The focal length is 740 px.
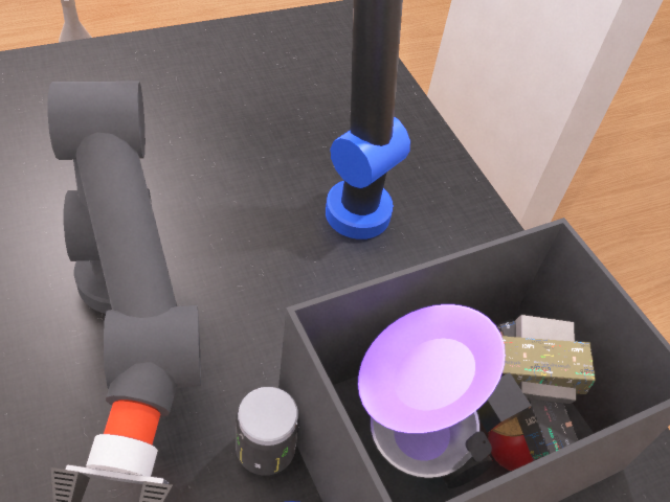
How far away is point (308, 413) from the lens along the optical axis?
842 millimetres

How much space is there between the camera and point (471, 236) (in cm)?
119.1

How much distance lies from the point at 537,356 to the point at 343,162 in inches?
15.58

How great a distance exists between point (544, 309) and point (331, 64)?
0.676 meters

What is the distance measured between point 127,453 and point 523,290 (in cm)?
57.0

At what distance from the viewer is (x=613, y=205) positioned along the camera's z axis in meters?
2.459

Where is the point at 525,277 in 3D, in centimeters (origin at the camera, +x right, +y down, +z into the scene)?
(25.7, 3.6, 100.3)

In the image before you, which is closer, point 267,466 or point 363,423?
point 267,466

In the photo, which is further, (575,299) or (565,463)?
(575,299)

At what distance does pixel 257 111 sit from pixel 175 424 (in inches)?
24.06

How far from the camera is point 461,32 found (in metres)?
2.111

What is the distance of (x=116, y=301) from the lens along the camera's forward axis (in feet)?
2.739

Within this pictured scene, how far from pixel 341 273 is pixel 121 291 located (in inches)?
14.96

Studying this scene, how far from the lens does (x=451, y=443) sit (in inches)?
32.40

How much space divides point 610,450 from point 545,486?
0.272 feet

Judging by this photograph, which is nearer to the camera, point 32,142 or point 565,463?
point 565,463

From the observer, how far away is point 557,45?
1.745m

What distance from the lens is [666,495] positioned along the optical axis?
949mm

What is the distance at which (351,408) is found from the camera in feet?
3.200

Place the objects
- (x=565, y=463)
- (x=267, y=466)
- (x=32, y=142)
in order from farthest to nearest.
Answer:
(x=32, y=142) > (x=267, y=466) > (x=565, y=463)

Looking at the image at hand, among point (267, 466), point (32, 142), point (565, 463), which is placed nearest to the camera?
point (565, 463)

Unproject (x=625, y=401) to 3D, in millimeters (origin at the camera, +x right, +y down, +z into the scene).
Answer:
(358, 185, 912)

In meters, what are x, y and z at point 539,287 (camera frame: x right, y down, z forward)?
(0.279, 0.049, 1.011)
